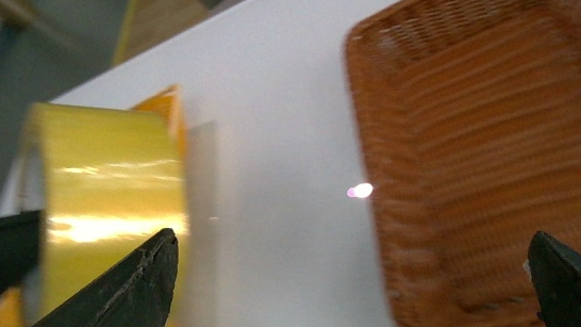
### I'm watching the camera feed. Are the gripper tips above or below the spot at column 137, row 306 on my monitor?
Above.

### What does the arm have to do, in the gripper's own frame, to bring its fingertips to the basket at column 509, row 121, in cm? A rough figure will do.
17cm right, 11cm down, 28cm forward.

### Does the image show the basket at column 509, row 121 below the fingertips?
No.

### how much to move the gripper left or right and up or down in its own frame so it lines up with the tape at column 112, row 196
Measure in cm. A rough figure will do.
9cm left, 4cm down.

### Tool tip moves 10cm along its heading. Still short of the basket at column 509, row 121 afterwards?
Yes.

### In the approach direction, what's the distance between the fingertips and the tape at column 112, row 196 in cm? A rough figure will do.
6cm.

